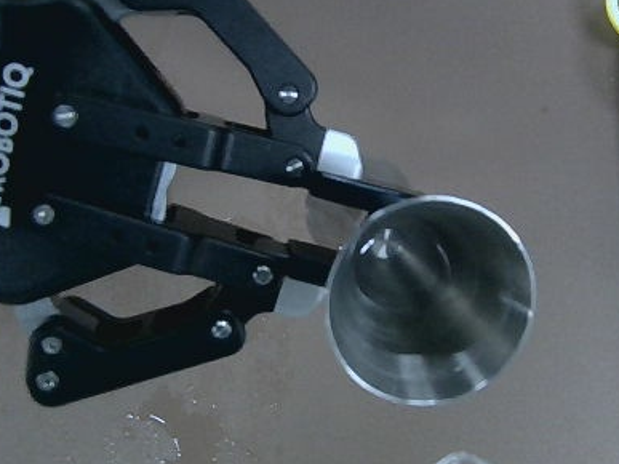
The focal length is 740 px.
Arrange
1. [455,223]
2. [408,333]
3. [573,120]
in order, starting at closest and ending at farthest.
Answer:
[455,223] → [408,333] → [573,120]

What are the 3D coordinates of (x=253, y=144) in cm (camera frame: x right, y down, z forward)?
(-1.7, -2.6, 22.4)

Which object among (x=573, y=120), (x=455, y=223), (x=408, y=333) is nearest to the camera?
(x=455, y=223)

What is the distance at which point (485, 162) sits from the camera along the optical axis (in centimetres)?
40.7

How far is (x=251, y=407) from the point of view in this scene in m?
0.409

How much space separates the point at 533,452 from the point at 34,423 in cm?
27.2

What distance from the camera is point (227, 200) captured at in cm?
41.8

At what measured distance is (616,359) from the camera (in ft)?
1.286

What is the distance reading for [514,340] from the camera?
197 millimetres

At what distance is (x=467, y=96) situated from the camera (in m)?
0.410

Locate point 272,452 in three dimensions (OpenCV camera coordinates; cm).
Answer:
(-2.0, 12.0, 40.6)

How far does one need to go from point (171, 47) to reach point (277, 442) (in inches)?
8.97

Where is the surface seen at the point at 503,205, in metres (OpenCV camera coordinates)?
(0.108, -0.015, 0.405)

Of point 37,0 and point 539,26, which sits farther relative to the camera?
point 539,26

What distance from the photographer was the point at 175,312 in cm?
24.9

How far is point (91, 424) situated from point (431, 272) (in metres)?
0.258

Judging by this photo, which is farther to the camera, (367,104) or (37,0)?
(367,104)

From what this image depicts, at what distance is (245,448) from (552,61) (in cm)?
27.5

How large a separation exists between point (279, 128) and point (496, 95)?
8.67 inches

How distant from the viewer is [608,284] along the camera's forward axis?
395 millimetres

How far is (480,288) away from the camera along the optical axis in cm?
21.7

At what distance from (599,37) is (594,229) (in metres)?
0.110

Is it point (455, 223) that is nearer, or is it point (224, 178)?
point (455, 223)
